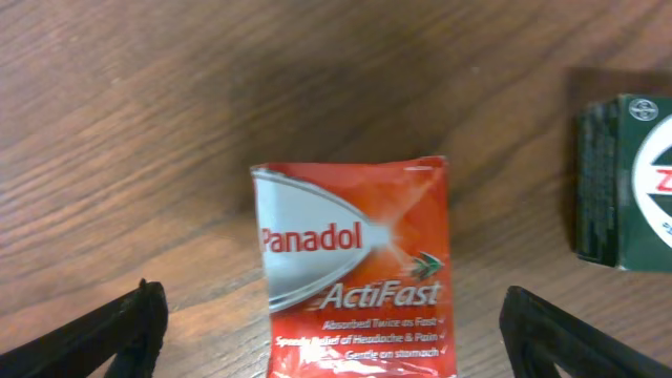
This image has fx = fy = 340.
> In image space from the wrist cam, does the gripper go up or down toward the red Panadol packet seen at 353,216?
up
> Give me the side offset to the green packet seen at 624,200, measured from the fingertips.
0.101 m to the right
> how much do we shift the wrist sideways to center the fingers on the red Panadol packet seen at 353,216
0.007 m to the right
> In the direction the gripper is pointing, how far off is the green packet seen at 624,200?
roughly 0.034 m
> camera to the red Panadol packet seen at 353,216 distance pls
roughly 0.116 m
